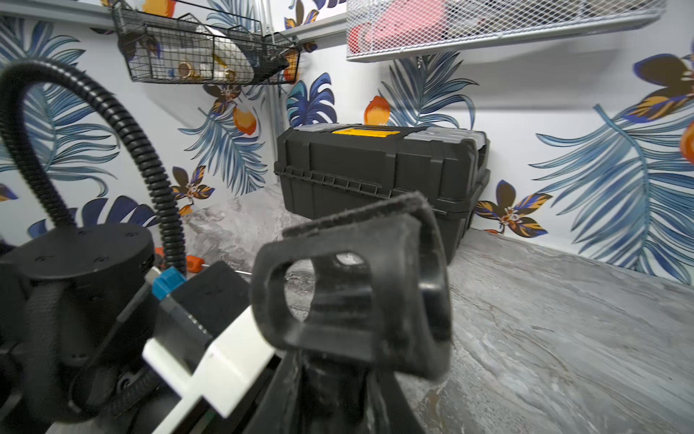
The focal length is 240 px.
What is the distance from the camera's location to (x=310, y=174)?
1.642ft

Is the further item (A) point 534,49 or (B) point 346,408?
(A) point 534,49

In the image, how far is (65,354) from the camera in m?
0.13

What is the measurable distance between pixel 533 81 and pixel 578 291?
0.32 m

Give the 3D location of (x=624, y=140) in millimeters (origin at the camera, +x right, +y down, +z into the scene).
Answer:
(438, -102, 368)

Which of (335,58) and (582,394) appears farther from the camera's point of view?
(335,58)

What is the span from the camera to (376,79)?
58.2cm

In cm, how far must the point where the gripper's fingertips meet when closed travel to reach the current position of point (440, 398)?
20.1

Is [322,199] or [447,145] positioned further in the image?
[322,199]

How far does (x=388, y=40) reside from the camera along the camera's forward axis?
16.16 inches

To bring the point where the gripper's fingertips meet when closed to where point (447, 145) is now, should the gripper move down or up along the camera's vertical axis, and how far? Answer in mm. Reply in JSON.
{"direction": "up", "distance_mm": 141}

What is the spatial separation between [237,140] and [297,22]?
1.166 feet

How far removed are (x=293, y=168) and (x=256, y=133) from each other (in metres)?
0.36

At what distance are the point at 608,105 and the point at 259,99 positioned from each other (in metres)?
0.81

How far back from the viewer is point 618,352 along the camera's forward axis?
0.27 metres

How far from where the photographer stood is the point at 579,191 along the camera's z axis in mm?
419

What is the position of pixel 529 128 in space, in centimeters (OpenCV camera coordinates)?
(34.5, -14.0, 43.2)

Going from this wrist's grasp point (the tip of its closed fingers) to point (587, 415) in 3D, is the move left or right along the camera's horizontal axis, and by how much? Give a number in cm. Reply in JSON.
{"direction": "right", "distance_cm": 22.1}

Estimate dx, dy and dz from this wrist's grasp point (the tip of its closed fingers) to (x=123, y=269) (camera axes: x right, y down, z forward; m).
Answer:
(-0.126, -0.019, 0.048)

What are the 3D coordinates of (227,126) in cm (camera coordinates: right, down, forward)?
(-32.6, -24.1, 72.7)

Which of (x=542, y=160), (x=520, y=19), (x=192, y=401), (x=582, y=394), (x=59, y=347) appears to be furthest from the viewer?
(x=542, y=160)

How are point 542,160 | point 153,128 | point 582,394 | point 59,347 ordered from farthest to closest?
point 153,128, point 542,160, point 582,394, point 59,347

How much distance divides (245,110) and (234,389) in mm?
796

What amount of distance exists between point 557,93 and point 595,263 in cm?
26.9

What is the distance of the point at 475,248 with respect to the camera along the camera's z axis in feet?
1.47

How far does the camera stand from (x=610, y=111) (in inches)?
14.42

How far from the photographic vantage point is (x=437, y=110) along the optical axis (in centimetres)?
51.8
